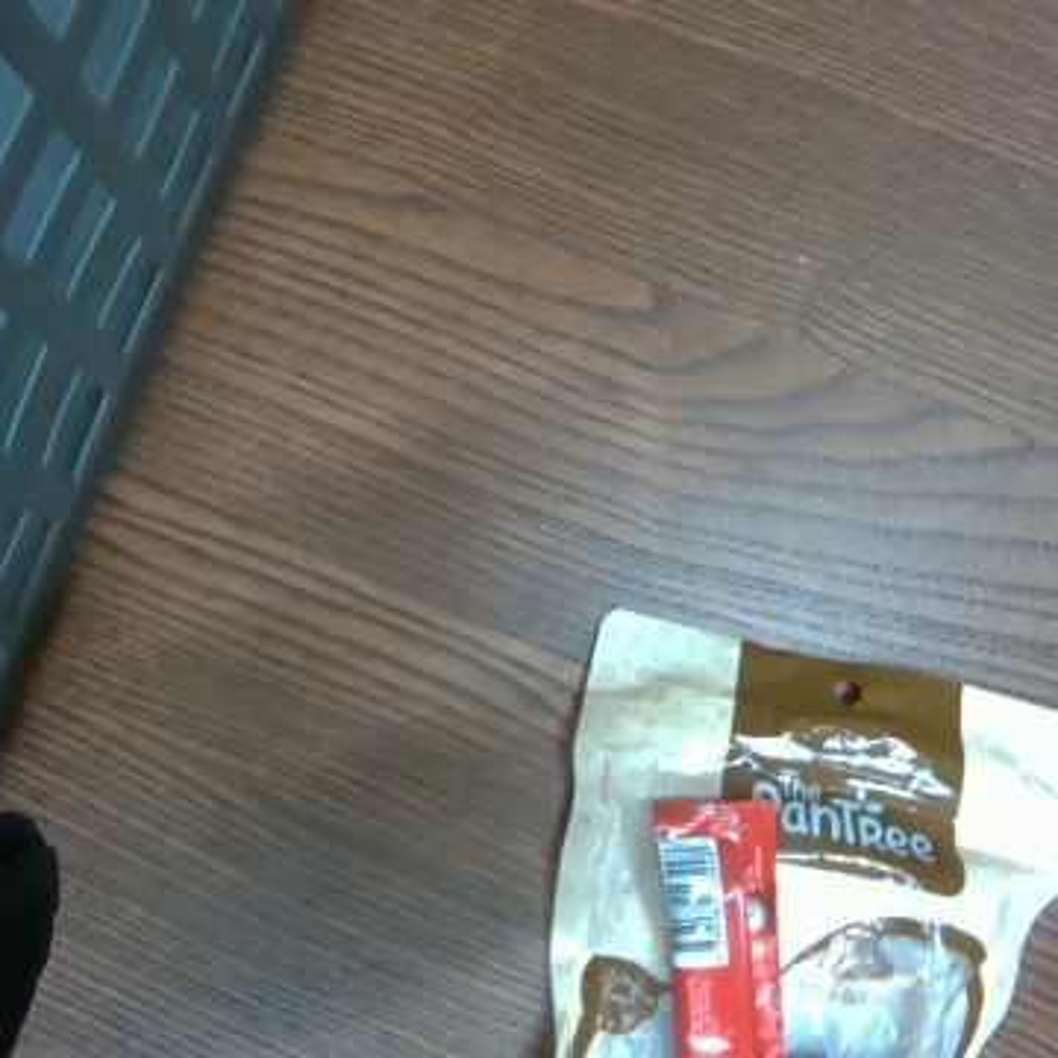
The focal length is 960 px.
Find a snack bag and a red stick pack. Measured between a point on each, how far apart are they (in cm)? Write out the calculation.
Snack bag: at (924, 777), depth ≈ 27.7 cm
Red stick pack: at (721, 836), depth ≈ 26.0 cm
Gap in the image plane ≈ 6.3 cm
Depth gap = 27.7 - 26.0 = 1.7 cm
Distance = √(gap in the image plane² + depth gap²) = √(6.3² + 1.7²) = 6.5 cm
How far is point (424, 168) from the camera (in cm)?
31.3
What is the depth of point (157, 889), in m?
0.28
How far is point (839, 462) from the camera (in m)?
0.31
